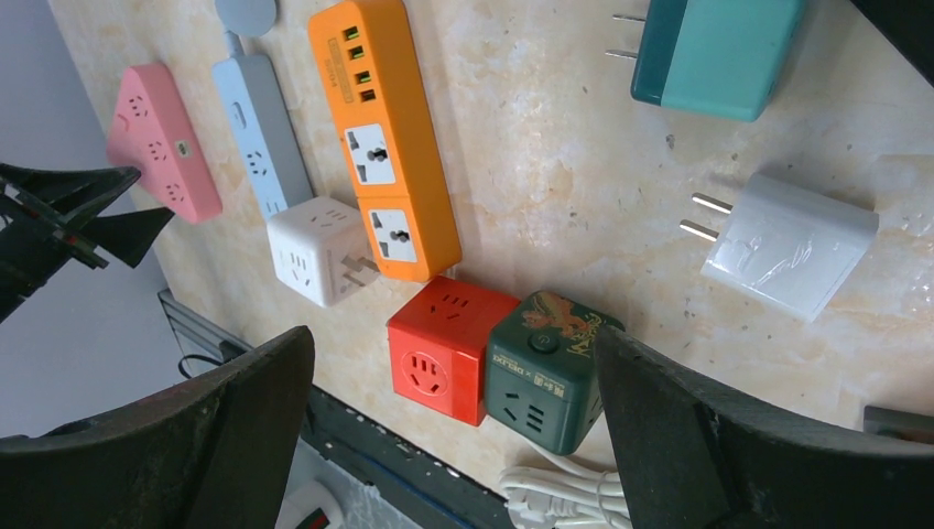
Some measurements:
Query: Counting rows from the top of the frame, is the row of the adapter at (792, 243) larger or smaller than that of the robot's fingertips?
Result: Smaller
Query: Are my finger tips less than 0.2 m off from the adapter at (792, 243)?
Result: Yes
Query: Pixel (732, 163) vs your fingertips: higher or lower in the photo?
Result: Higher
